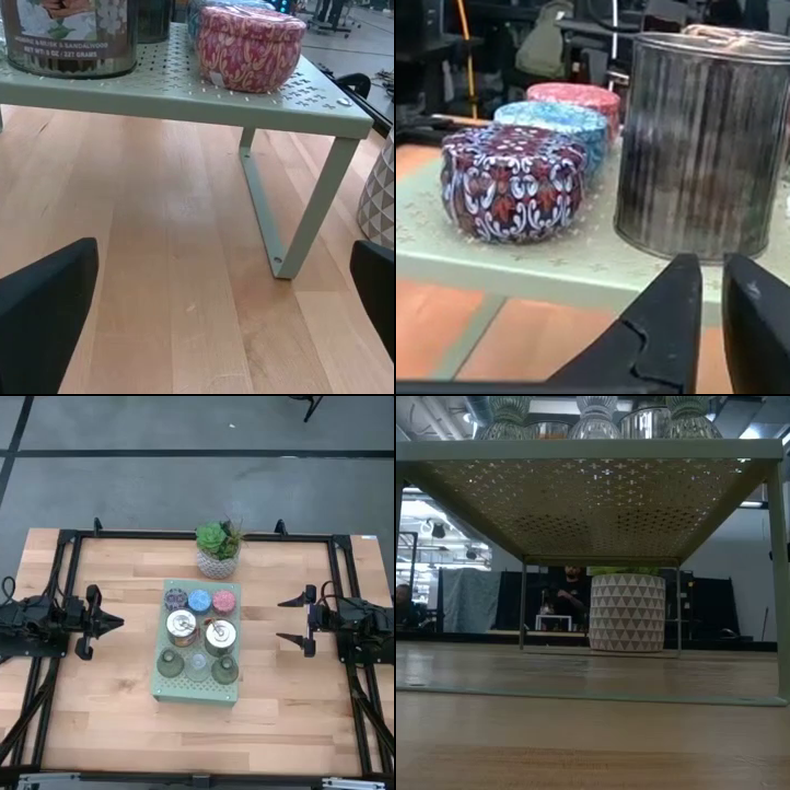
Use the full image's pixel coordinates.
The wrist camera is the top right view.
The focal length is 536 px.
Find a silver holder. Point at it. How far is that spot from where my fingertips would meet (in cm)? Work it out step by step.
Where the fingertips would meet: at (707, 276), depth ~ 11.0 cm
Silver holder: at (706, 144), depth ~ 20.9 cm
Forward = object depth - fingertip depth = 20.9 - 11.0 = 9.9 cm
Right of the fingertips ~ 0.9 cm
Down from the fingertips ~ -3.4 cm
Distance = sqrt(forward**2 + right**2 + down**2) = sqrt(9.9**2 + 0.9**2 + (-3.4)**2) = 10.5 cm
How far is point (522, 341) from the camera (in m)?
0.37
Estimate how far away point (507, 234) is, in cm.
21.8
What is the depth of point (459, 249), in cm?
21.3
